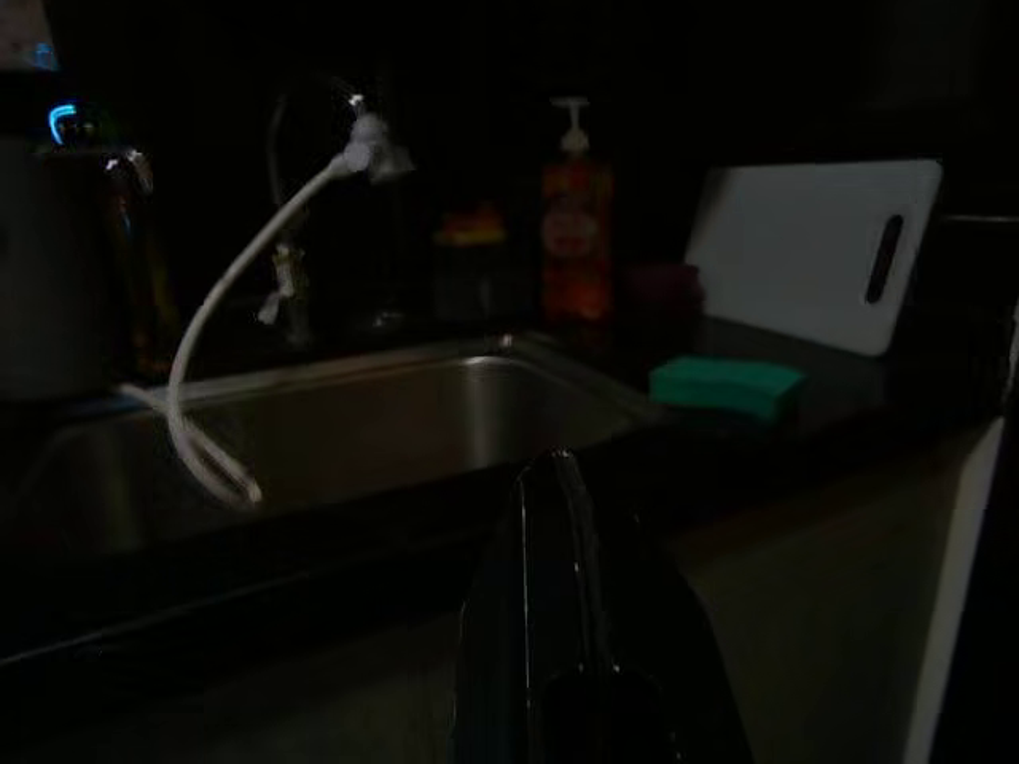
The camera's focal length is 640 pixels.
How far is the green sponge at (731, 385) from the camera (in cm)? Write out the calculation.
Real span ~ 11.5 cm
Endpoints: (651, 371), (790, 396)
Span in the image = sqrt((790 - 651)**2 + (396 - 371)**2) = 141 px
Distance = focal length * real span / span in the image = 640 * 11.5 / 141 = 52.2 cm
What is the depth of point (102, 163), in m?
0.589
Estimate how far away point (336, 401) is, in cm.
77.3
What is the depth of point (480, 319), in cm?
88.1
